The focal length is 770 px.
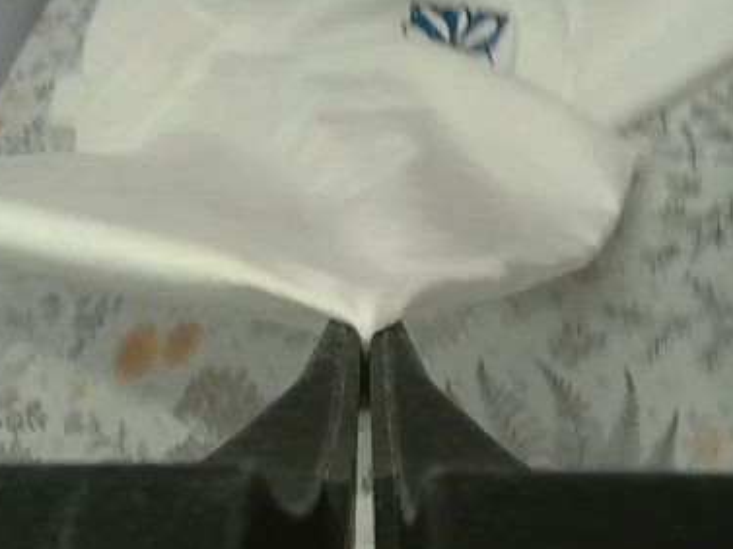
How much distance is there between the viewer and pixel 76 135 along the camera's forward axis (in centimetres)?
66.0

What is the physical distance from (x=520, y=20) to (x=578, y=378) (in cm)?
23.0

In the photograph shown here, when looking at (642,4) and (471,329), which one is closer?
(471,329)

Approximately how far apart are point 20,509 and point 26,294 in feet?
2.068

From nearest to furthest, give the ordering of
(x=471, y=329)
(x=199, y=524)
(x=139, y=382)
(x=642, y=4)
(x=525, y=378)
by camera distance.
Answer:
(x=199, y=524) < (x=525, y=378) < (x=471, y=329) < (x=642, y=4) < (x=139, y=382)

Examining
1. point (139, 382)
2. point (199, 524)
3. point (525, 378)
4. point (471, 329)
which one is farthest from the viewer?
point (139, 382)

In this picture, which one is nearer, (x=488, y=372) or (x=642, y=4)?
(x=488, y=372)

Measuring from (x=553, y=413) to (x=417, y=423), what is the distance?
274mm

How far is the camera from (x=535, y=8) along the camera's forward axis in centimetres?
45.8

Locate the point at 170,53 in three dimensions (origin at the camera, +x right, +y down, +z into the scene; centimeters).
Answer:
(-16.3, -18.4, 62.9)

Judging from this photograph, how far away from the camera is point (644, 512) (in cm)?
3.3

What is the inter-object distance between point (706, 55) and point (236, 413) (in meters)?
0.323

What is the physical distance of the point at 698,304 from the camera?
1.105 feet

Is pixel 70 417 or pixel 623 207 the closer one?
pixel 623 207

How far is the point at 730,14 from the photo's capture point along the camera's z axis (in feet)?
1.272

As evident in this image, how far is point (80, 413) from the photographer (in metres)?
0.517

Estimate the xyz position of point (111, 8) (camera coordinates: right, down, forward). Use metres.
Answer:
(-0.234, -0.244, 0.692)

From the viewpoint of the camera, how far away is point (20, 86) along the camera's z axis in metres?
0.776

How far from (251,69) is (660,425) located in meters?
0.379

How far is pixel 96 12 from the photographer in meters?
0.701

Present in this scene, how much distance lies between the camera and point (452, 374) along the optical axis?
386 millimetres

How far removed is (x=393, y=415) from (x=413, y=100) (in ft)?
1.177

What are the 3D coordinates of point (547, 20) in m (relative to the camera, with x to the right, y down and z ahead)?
(0.108, -0.152, 0.449)
